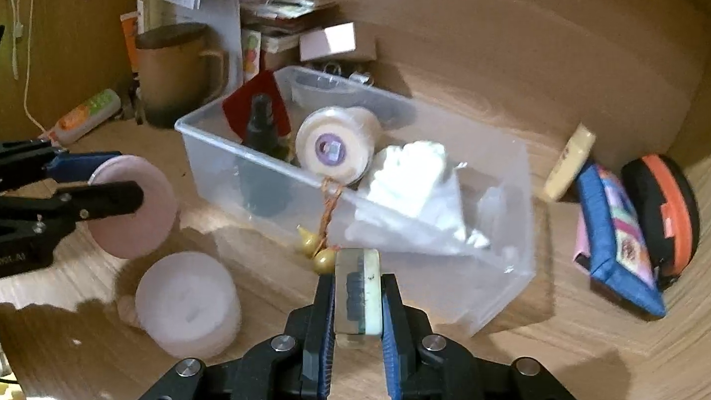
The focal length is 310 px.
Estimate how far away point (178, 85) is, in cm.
28.6
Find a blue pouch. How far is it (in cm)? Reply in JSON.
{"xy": [613, 226], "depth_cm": 21.2}
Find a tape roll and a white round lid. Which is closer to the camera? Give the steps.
Tape roll: at (329, 152), depth ≈ 25.7 cm
White round lid: at (187, 301), depth ≈ 15.0 cm
Comparison: 15.0 < 25.7
Closer: white round lid
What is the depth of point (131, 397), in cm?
12.1
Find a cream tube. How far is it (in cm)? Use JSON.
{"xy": [568, 162], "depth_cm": 29.7}
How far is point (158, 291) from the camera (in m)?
0.149
